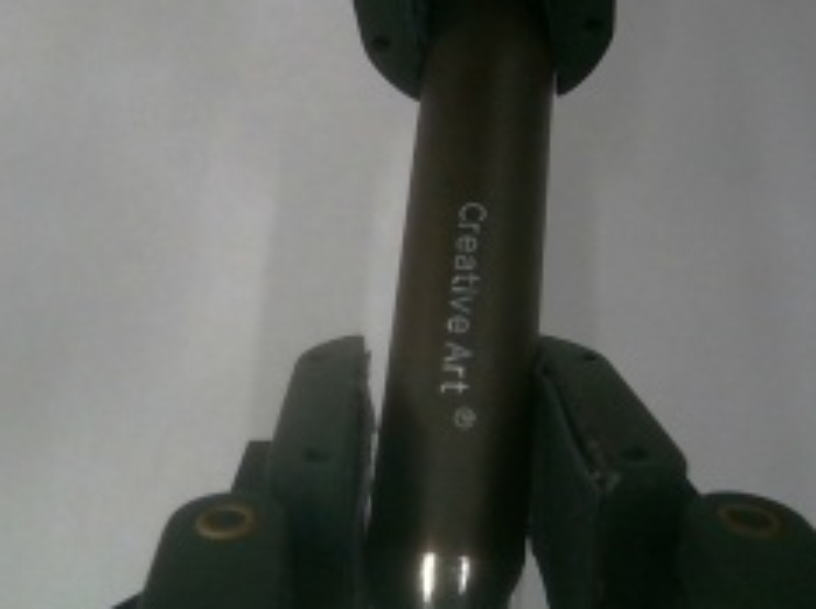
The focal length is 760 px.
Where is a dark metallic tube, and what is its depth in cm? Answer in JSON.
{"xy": [446, 537], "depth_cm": 8.0}
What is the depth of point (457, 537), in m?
0.080
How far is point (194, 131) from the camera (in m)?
0.181
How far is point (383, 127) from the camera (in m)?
0.175
